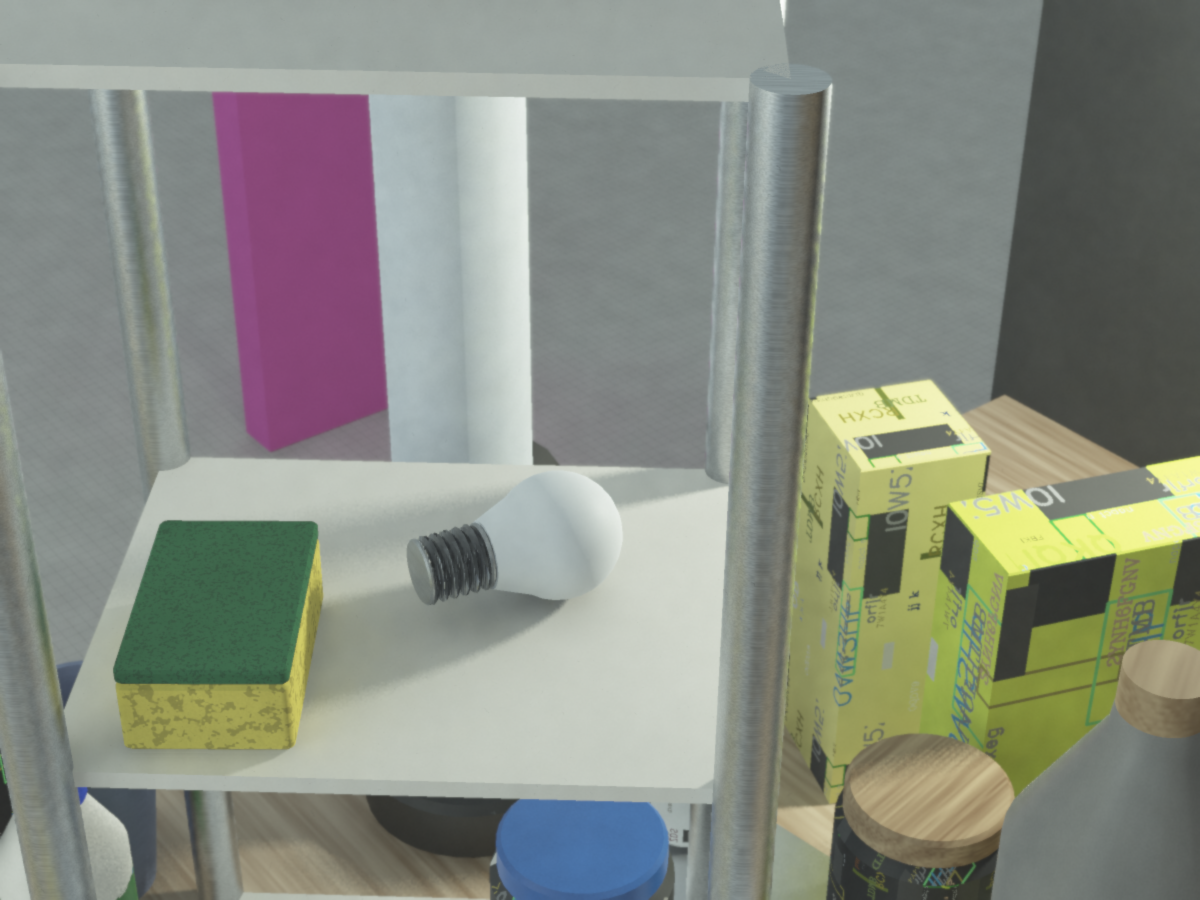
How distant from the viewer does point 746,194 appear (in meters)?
0.545

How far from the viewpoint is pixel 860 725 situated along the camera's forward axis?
3.318ft

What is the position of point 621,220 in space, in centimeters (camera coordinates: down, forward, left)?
(-39.0, 339.2, -3.6)

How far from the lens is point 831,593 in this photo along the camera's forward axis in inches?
38.84

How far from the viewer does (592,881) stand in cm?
78.5

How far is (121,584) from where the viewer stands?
759 mm

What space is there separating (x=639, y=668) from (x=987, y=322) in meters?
2.466

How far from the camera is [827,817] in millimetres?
1027

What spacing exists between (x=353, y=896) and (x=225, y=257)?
2407 mm

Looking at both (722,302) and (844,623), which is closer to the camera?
(722,302)

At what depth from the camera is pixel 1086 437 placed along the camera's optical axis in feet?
4.396

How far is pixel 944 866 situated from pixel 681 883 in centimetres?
20.1

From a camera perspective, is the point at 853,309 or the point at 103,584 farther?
the point at 853,309

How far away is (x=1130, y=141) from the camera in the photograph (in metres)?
1.228

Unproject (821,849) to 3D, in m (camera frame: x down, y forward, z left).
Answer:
(0.201, 1.008, -0.112)

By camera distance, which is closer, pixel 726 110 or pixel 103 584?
pixel 726 110

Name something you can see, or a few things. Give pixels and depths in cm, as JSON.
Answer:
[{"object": "bulb", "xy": [525, 543], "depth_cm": 72.4}, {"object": "jar", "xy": [918, 822], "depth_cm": 82.2}]

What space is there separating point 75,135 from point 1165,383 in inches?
110.10
